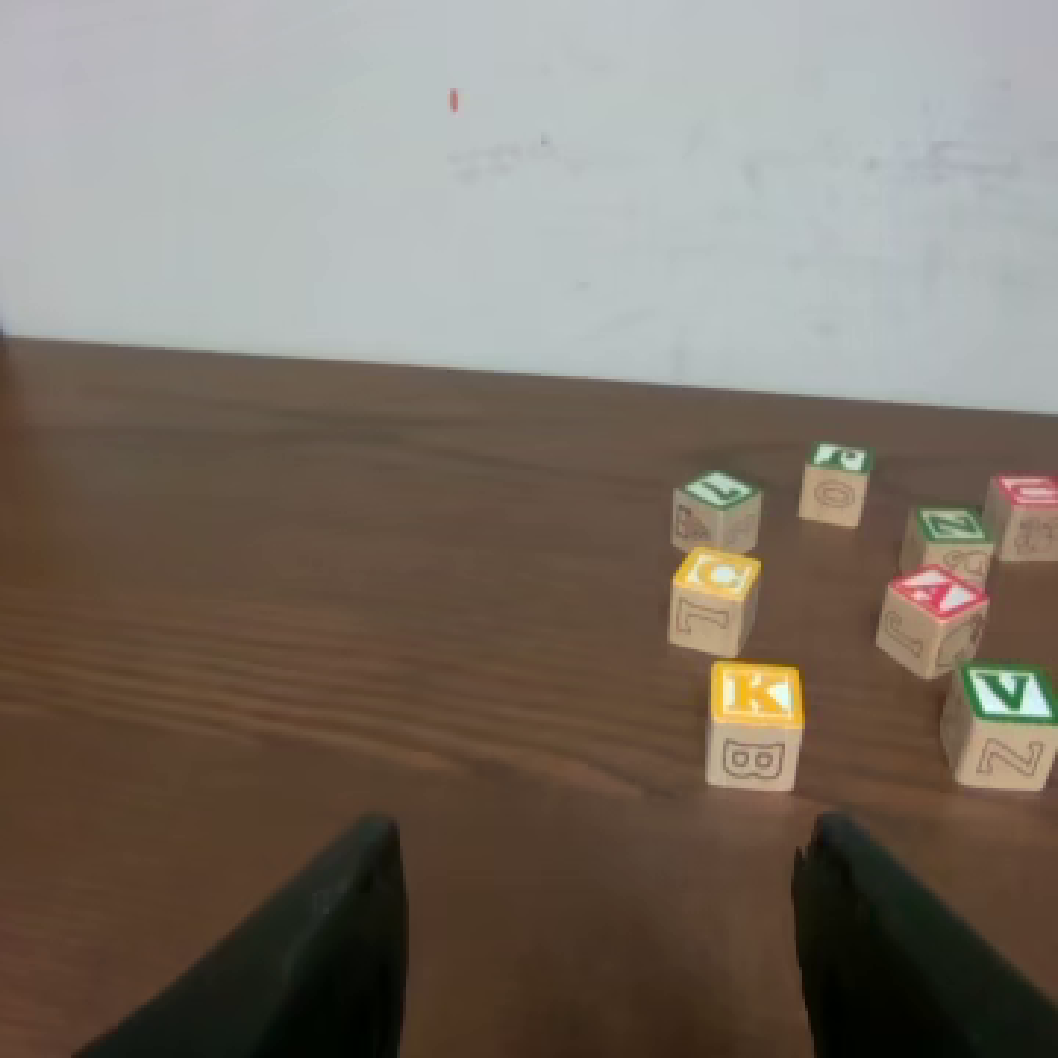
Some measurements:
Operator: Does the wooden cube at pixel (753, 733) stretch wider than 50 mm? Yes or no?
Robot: No
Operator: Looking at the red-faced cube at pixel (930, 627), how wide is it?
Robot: 40 mm
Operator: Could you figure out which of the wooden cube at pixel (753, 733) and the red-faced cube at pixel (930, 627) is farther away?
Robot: The red-faced cube
